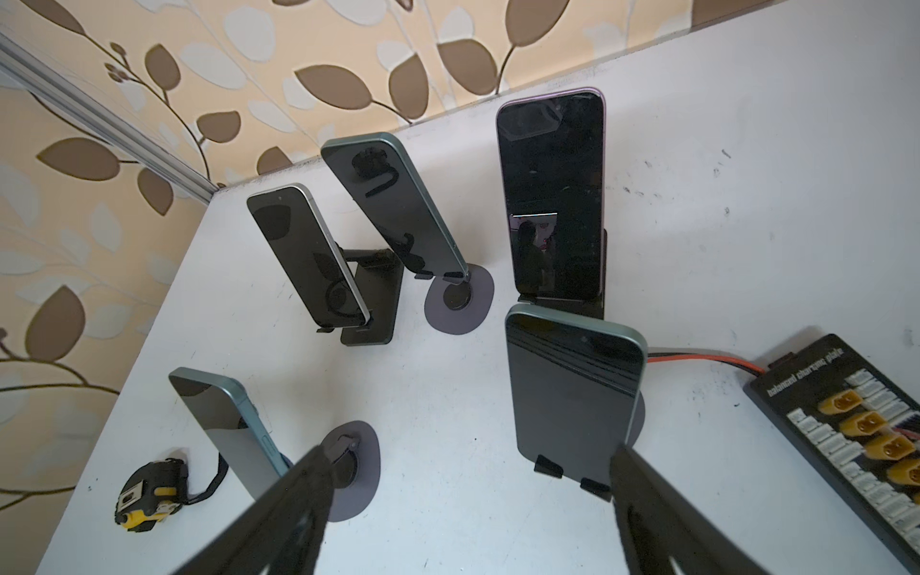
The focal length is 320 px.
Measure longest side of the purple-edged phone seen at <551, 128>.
approximately 143 millimeters
